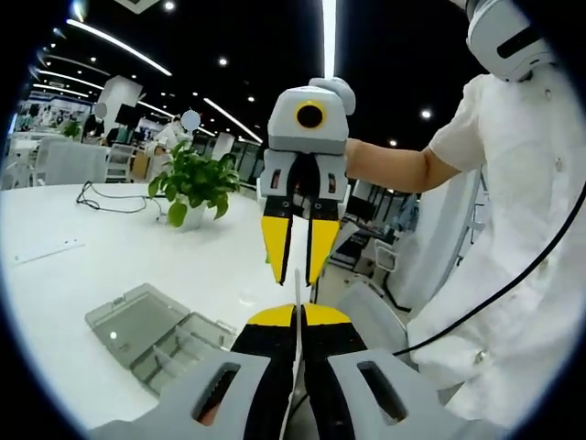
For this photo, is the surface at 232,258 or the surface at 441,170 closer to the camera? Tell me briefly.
The surface at 441,170, I think.

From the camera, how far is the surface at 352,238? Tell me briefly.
Maybe 2909 mm.

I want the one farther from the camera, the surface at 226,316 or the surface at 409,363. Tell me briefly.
It would be the surface at 226,316.

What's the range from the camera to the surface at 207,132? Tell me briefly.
Looks like 4685 mm.

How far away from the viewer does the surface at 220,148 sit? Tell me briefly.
I'd estimate 4749 mm.

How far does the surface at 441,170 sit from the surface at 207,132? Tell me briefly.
Just about 5741 mm.

